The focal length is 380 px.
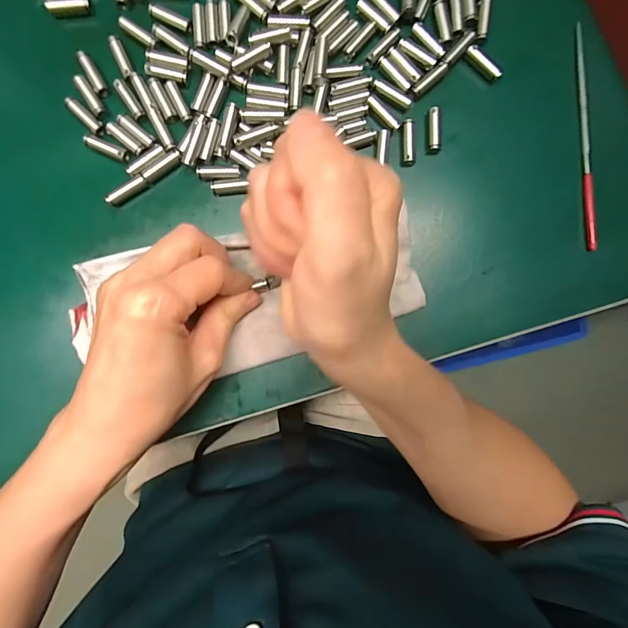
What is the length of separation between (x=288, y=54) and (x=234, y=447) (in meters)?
0.331

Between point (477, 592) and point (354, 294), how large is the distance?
15.3cm

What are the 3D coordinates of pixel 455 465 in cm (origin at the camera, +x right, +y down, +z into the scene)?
(7.5, 8.0, 20.3)

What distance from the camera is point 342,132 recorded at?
0.718 ft

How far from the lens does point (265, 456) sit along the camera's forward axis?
1.135 ft

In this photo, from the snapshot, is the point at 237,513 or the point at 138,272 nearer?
the point at 138,272

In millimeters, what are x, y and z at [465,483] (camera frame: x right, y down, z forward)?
(83, 93, 210)

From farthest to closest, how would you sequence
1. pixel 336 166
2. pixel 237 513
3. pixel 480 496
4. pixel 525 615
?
pixel 237 513, pixel 480 496, pixel 525 615, pixel 336 166

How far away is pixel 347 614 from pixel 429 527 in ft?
0.279

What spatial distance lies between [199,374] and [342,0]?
23.1 centimetres

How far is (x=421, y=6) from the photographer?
0.227 meters

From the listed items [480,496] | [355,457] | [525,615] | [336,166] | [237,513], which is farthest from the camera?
[355,457]

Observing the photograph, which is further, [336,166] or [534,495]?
[534,495]

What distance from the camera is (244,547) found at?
0.198 m

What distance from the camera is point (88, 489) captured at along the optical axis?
0.579ft

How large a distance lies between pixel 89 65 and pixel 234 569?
0.936 feet

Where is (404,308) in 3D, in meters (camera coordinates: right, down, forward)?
(0.053, -0.003, 0.226)

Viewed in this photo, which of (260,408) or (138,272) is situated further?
(260,408)

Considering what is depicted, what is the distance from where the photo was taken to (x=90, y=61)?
225 mm

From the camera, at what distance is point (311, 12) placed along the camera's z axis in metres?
0.227

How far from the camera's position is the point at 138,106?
224 mm

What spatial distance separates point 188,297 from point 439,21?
21.9cm

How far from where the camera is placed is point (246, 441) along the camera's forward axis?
388mm
